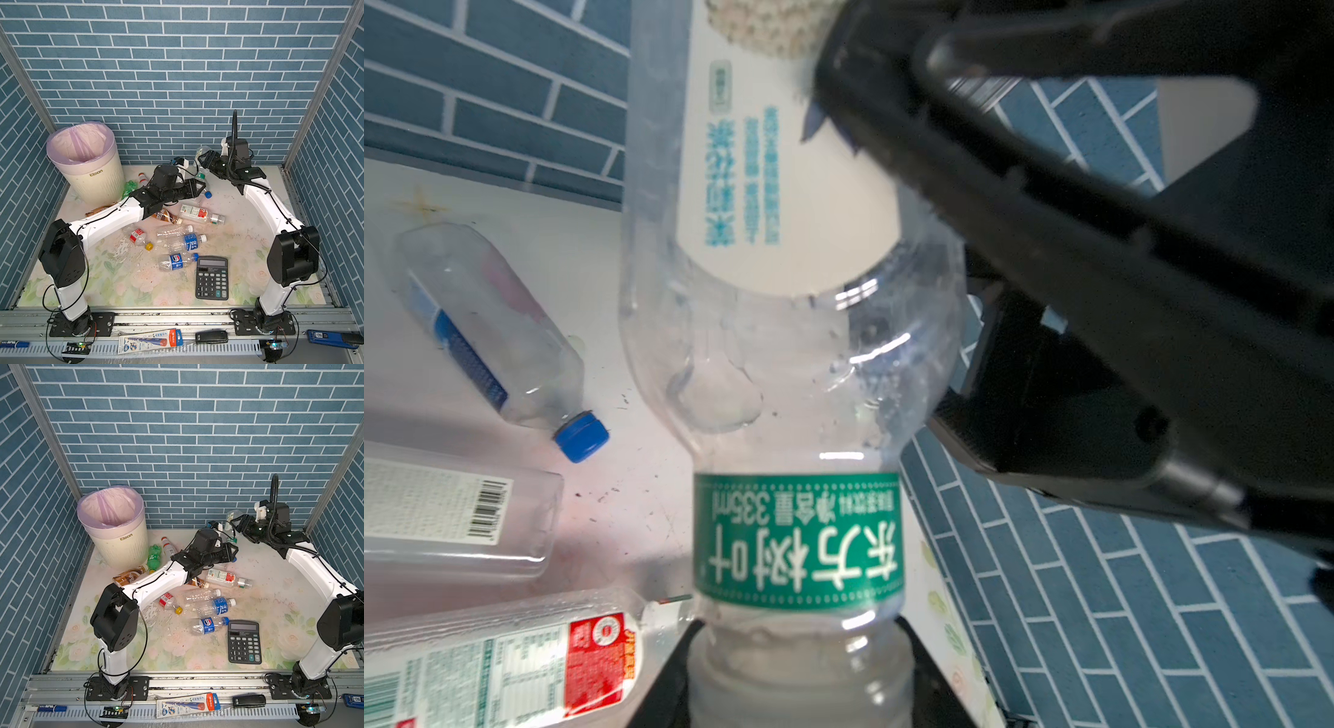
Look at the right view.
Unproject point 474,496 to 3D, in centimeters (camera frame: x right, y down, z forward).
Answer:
(-19.7, 6.4, 18.5)

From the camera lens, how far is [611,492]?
288 millimetres

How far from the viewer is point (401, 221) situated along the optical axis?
26.1cm

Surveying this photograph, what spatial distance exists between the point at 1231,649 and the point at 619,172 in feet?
2.626

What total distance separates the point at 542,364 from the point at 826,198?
0.897 ft

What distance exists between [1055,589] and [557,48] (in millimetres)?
751

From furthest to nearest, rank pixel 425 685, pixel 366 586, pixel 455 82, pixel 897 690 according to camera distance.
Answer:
1. pixel 455 82
2. pixel 366 586
3. pixel 425 685
4. pixel 897 690

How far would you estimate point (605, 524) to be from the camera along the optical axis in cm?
27.5

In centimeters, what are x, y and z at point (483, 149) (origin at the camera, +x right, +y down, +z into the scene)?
(-31.5, -17.3, 32.5)

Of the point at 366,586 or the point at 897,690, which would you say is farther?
the point at 366,586

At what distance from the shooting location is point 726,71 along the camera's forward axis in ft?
0.237

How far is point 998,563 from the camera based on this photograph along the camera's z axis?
0.603m

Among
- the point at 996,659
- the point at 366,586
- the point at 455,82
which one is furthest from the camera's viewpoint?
the point at 996,659

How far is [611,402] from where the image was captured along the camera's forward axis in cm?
31.9

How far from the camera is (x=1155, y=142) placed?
0.495 metres

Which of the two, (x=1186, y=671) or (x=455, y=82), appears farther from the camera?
(x=1186, y=671)

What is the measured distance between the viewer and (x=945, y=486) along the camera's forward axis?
0.642 meters

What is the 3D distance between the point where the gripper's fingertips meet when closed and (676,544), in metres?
0.266

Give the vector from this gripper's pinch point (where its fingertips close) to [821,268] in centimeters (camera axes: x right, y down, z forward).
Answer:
(0.8, -7.2, -2.0)

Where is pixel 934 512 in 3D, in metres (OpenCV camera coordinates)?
(0.129, 0.221, 0.654)

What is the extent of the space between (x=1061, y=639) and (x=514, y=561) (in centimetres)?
64.1

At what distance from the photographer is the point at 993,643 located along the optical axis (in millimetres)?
610

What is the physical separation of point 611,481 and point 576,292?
162 millimetres

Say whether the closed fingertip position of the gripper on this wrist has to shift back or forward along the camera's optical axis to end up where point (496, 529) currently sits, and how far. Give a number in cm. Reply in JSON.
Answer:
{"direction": "forward", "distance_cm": 9.7}

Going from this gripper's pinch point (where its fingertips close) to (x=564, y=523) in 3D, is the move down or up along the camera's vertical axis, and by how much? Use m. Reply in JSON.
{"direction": "down", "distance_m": 0.046}

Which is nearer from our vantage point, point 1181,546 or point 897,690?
point 897,690
